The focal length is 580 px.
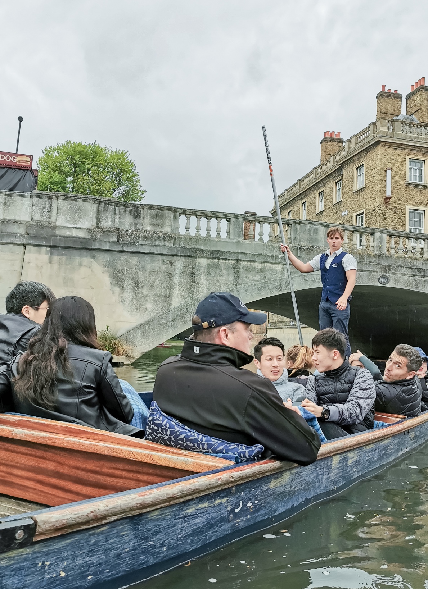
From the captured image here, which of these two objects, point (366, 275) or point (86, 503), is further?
point (366, 275)

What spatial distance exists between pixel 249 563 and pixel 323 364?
5.66 feet

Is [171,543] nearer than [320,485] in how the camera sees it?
Yes

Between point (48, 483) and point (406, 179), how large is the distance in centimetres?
2072

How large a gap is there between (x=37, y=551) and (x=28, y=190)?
15.2 m

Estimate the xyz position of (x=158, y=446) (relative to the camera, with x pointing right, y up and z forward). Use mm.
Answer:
(-223, -613, 2337)

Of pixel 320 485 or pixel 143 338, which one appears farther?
pixel 143 338

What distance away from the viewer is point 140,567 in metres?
2.02

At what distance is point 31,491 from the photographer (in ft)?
7.82

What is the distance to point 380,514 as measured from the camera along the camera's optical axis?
3.18 metres

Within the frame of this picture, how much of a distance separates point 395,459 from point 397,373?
65 cm

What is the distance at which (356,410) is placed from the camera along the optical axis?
3758mm

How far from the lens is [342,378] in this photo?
3890 millimetres

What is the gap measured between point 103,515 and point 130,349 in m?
8.79

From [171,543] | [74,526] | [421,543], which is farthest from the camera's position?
[421,543]

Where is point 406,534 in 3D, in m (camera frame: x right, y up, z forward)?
(0.96, -1.20, 2.86)

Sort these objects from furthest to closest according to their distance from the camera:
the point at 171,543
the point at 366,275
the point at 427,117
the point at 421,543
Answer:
1. the point at 427,117
2. the point at 366,275
3. the point at 421,543
4. the point at 171,543

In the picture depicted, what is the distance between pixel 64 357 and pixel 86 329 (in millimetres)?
184

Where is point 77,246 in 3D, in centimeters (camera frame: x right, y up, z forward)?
(-242, 86, 1027)

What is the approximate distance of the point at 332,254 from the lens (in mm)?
5961

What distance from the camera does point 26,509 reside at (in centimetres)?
231

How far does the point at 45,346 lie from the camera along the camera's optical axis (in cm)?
253

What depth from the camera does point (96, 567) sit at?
1.85 meters
